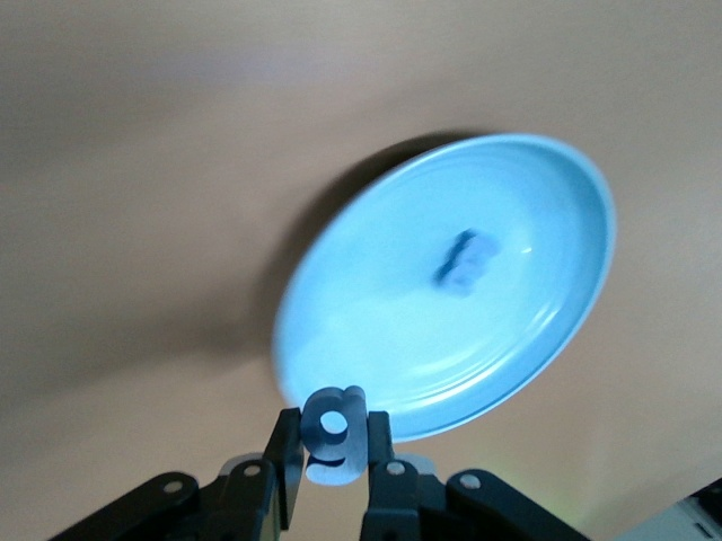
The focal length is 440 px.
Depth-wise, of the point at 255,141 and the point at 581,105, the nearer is the point at 255,141.
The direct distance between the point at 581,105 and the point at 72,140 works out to 22 centimeters.
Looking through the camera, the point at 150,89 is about 15 centimeters away.
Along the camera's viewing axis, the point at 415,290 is 24 centimeters out.
